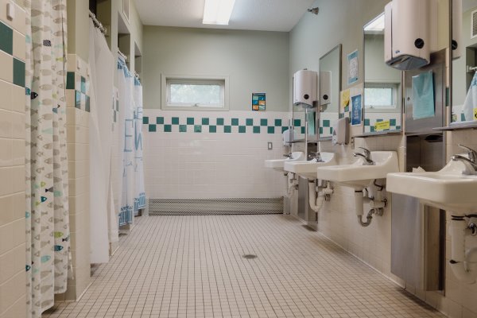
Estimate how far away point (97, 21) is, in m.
2.75
